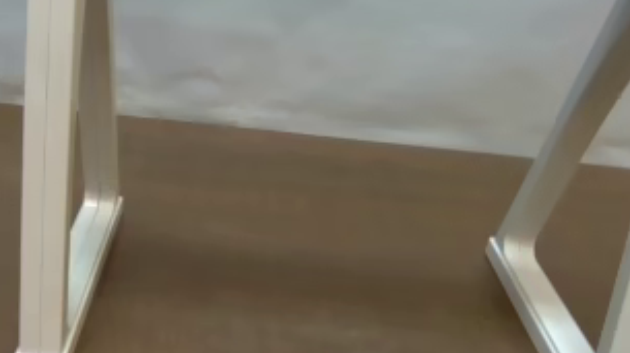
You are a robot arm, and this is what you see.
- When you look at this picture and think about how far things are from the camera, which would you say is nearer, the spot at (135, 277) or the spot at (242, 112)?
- the spot at (135, 277)
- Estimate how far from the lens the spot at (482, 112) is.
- 64.6 cm
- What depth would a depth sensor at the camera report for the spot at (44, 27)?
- 27.9 cm
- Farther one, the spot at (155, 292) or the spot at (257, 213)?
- the spot at (257, 213)
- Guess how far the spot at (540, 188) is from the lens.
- 44.3 cm
